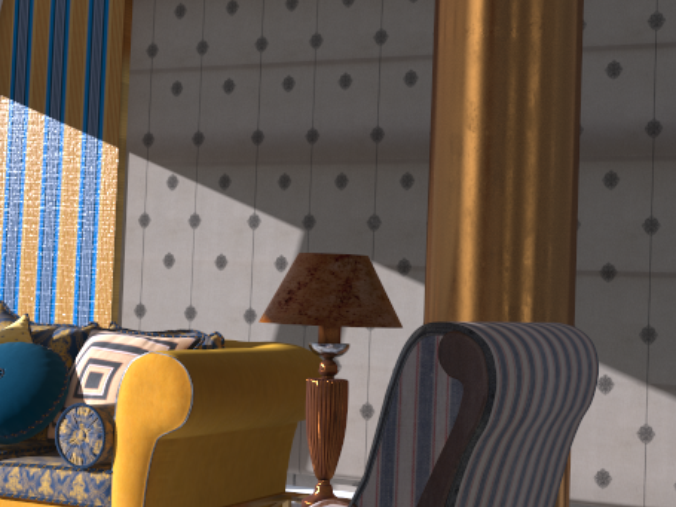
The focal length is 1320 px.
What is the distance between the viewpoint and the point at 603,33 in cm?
592

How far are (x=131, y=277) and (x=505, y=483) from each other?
14.9ft

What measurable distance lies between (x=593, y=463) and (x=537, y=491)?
10.2 ft

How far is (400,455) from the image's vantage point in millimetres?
2409

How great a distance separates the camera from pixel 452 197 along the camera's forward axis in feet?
14.0

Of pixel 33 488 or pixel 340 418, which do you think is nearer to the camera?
pixel 340 418

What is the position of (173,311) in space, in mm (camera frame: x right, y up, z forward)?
(-855, -300, 6815)

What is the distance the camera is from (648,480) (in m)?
5.75

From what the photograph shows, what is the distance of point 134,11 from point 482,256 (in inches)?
136

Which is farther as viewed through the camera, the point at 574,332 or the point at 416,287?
the point at 416,287

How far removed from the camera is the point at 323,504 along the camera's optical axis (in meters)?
3.25

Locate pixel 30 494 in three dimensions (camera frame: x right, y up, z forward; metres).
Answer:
(-1.05, -0.82, 4.49)

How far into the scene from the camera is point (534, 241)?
4.20m

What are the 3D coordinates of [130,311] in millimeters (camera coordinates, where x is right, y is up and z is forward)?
(-1097, -305, 6927)

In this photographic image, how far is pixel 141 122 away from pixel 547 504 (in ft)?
14.6

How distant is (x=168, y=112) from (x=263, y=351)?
7.98 feet

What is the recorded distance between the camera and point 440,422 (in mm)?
2378

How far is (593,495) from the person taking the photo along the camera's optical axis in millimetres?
5846

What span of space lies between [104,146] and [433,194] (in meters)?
3.09

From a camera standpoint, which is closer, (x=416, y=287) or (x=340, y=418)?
(x=340, y=418)

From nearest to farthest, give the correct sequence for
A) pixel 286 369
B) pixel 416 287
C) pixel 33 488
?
pixel 33 488 → pixel 286 369 → pixel 416 287

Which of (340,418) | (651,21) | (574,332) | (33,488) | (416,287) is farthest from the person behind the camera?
(416,287)

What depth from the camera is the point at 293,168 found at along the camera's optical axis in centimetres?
655
